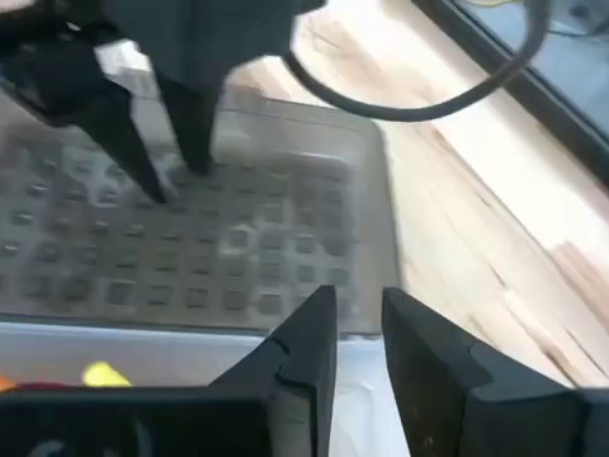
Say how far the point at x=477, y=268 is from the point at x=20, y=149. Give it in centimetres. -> 26.0
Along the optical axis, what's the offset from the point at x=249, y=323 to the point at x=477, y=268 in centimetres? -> 4.5
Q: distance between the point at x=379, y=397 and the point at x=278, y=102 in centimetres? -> 19.2
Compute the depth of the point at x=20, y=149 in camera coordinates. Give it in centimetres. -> 22.4
